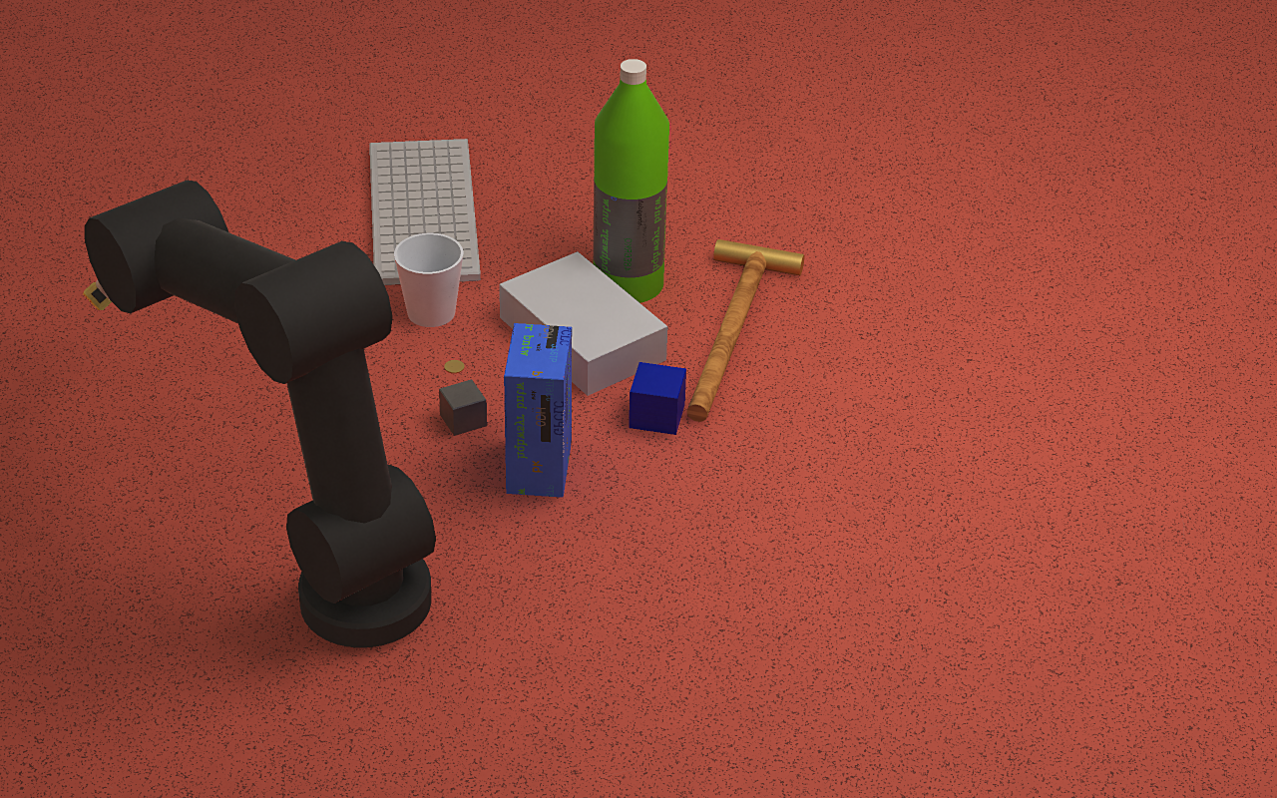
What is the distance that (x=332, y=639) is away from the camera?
2.376m

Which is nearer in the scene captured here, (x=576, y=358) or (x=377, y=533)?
(x=377, y=533)

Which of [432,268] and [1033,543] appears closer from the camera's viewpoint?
[1033,543]

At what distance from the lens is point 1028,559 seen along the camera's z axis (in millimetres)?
2504

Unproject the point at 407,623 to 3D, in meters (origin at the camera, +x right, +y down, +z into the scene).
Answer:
(-0.237, 0.231, 2.380)

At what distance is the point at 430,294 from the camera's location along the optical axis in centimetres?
275.3

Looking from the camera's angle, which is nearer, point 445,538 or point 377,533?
point 377,533

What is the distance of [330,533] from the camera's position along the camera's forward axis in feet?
7.543

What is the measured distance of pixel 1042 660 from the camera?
2.387 metres

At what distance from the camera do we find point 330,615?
93.13 inches

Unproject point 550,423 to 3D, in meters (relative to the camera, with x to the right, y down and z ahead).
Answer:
(-0.095, 0.026, 2.496)

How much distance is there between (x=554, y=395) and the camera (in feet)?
8.104

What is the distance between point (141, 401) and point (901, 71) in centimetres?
120.6

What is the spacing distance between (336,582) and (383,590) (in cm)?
7.0

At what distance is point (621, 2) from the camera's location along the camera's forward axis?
11.142 ft

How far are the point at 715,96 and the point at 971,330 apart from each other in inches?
23.47

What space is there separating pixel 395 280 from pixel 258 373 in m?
0.228
